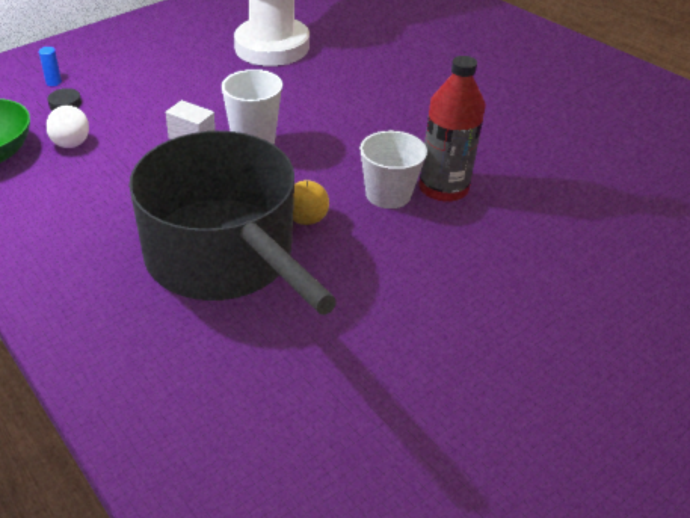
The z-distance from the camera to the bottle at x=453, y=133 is 1020 mm.
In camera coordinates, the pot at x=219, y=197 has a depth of 1064 mm.
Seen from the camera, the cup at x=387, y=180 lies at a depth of 1034 mm.
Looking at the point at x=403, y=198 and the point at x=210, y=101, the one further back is the point at x=210, y=101.
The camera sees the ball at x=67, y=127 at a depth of 1105 mm.
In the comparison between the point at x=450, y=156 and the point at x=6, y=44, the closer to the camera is the point at x=450, y=156.
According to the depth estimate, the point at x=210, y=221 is 1033 mm from the camera.
